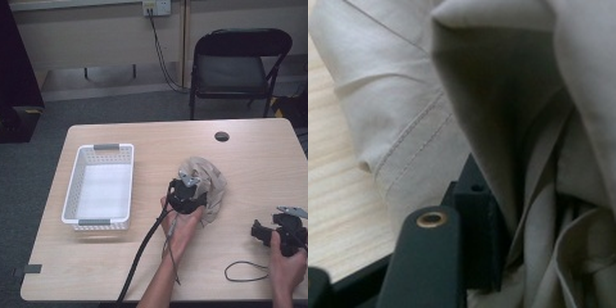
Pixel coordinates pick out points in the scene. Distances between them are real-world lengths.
Find the distance between the spot at (x=396, y=169) and the spot at (x=519, y=261). No need to be exact. Use a full sentence.
Measured in 3D, the distance from the spot at (x=396, y=169) to the spot at (x=519, y=261) is 4 centimeters.

what depth is the spot at (x=385, y=85) at
No need to be exact. Use a full sentence.
Relative to the camera, the spot at (x=385, y=85) sits at a depth of 10 centimeters.

From the camera, how far is the spot at (x=329, y=110)? No need to be exact. Use a full sentence.
The distance from the camera to the spot at (x=329, y=110) is 17 centimeters.

Does the spot at (x=519, y=253) appear closer to the camera than the spot at (x=383, y=18) in this picture? Reply YES or NO.
YES

